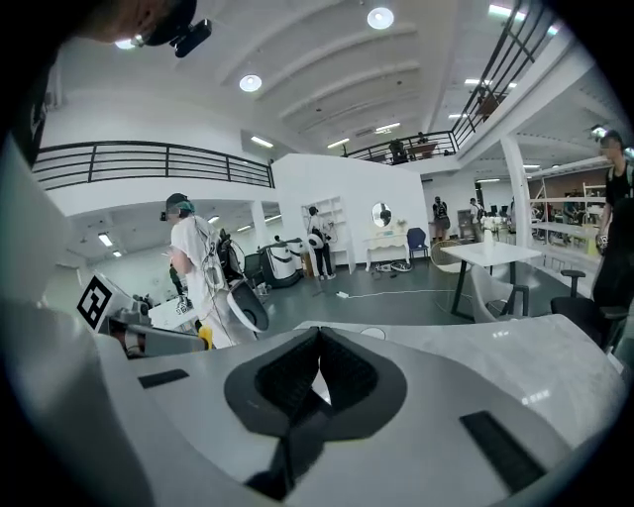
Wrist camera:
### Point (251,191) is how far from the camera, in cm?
377.1

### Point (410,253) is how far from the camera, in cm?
321.9

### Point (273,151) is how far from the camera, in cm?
607.1

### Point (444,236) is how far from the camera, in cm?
456.8

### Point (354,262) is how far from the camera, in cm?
378.0

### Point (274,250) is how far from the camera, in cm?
343.8

